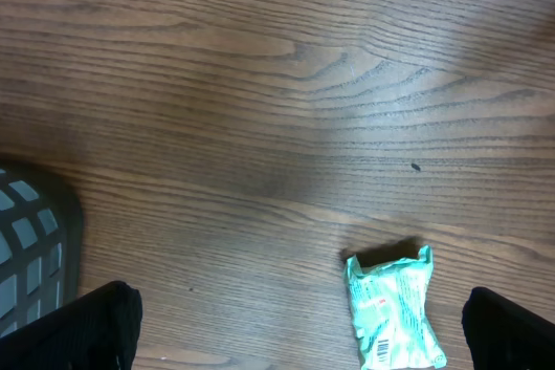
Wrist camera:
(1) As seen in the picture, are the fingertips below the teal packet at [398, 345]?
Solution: No.
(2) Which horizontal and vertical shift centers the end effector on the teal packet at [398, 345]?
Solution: Just 8.4 cm to the right and 17.5 cm down.
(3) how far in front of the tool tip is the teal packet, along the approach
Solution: Still 12.4 cm.
